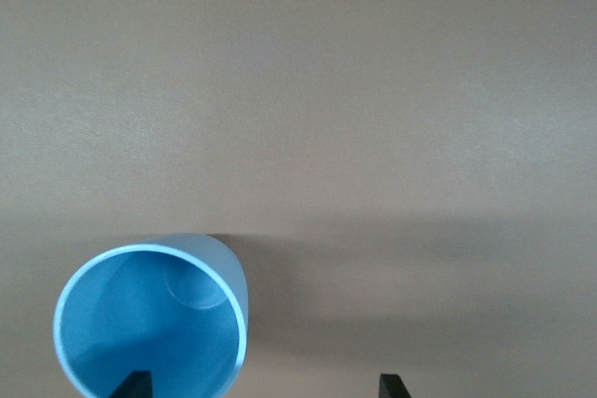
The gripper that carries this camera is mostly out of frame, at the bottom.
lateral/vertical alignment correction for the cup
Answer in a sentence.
Adjust 7.6 cm left and 0.9 cm up.

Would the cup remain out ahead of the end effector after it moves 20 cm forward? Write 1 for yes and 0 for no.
0

